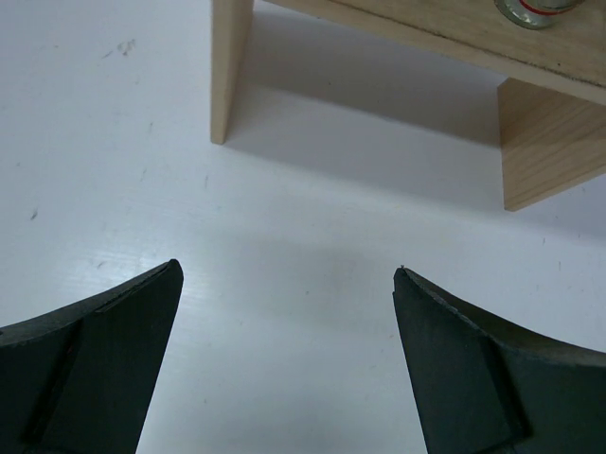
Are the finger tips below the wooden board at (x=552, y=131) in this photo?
yes
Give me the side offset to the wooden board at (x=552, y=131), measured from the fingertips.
30 cm right
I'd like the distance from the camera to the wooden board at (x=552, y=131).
43 cm
